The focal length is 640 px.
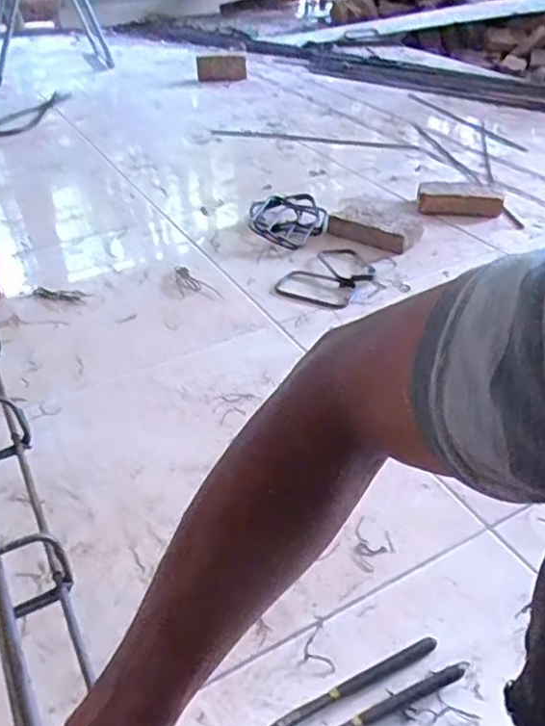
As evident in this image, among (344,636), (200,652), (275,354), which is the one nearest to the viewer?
(200,652)

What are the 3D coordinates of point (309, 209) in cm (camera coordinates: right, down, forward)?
(7.6, -31.4, 131.8)

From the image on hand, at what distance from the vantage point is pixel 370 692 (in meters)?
0.572

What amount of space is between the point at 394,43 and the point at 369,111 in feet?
1.749

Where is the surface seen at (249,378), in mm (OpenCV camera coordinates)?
(-33, 24, 937)

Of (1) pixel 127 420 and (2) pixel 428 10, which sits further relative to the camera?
(2) pixel 428 10

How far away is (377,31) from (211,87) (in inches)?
27.69

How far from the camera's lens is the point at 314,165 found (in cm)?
153.2

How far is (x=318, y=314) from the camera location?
1.064 m

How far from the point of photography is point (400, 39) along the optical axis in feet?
7.339

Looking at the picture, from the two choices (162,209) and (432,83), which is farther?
(432,83)

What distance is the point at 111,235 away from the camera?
123.8cm

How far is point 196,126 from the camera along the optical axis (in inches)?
66.56

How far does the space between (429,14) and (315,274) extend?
1.596 meters

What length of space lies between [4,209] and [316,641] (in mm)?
1156

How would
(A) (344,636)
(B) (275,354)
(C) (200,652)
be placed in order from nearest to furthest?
(C) (200,652) → (A) (344,636) → (B) (275,354)

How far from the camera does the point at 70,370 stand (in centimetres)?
95.4

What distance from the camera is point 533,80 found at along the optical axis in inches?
84.94

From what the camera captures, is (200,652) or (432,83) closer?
(200,652)

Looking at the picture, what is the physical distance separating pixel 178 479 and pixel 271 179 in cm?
88.4

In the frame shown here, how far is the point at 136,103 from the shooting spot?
6.015ft

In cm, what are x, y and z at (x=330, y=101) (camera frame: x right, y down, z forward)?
(17.0, -75.8, 188.4)

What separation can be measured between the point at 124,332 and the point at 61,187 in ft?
2.064
